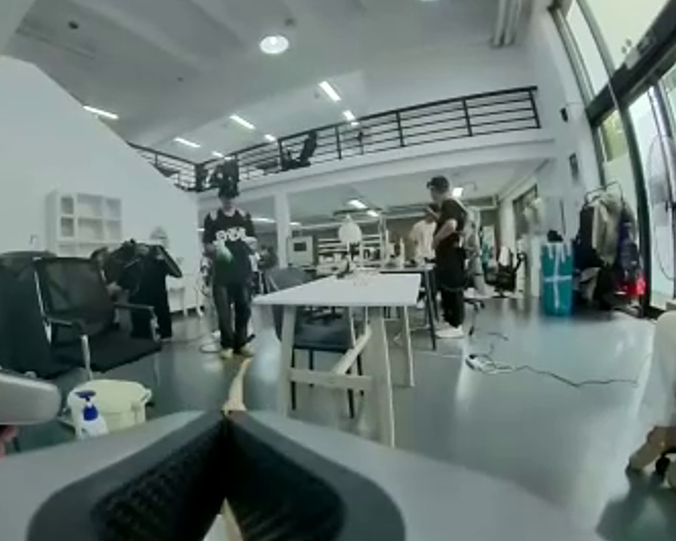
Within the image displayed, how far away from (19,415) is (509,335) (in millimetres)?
3612

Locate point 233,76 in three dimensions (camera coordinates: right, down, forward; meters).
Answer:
(-2.193, -4.639, 6.273)

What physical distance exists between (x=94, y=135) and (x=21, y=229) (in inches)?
71.71

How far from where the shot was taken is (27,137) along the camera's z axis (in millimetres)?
2044

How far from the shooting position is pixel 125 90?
5.80 metres

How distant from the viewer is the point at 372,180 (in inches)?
241.57

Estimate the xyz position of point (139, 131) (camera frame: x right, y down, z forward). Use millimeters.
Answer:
(-5565, -4209, 7267)

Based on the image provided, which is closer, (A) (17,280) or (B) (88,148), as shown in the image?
(A) (17,280)

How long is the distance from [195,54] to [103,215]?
474.7 cm

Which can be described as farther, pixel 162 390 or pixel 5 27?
pixel 162 390

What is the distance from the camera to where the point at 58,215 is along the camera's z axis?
2.51 meters

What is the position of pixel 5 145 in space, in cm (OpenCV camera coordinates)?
(-318.1, -130.3, 175.0)

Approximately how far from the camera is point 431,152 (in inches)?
213.91

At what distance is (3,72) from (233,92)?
563.4cm

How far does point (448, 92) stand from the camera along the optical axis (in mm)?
5595

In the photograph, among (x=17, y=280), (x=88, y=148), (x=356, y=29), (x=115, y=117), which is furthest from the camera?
(x=115, y=117)

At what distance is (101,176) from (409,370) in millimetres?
4187

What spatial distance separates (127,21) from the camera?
4.02m

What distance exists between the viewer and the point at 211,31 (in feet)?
16.47

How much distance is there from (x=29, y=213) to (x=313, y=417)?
3.37 metres

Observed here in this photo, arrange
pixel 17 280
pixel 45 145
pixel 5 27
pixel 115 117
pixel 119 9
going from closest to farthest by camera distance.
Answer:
1. pixel 5 27
2. pixel 17 280
3. pixel 45 145
4. pixel 119 9
5. pixel 115 117

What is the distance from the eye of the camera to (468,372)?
226.8cm

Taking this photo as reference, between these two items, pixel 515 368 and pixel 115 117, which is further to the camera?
pixel 115 117
